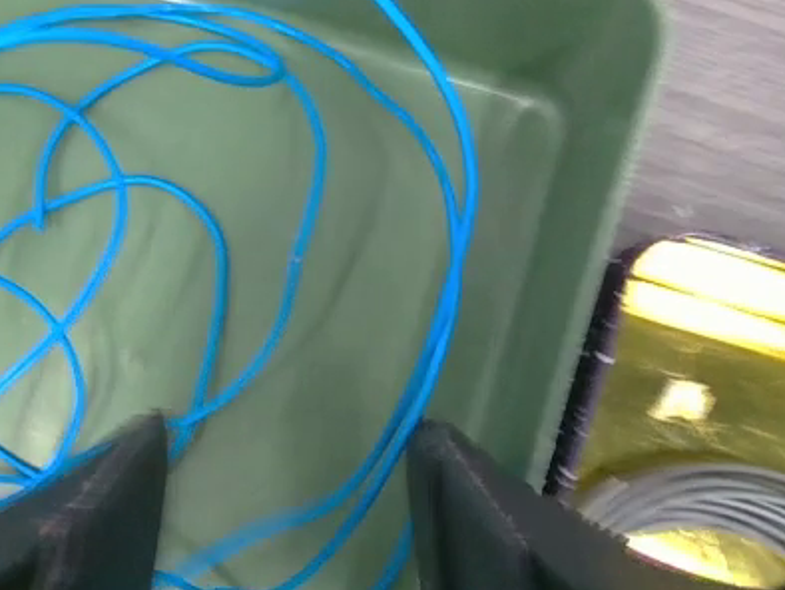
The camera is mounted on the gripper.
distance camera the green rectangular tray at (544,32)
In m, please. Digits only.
0.17
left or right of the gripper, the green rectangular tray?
right
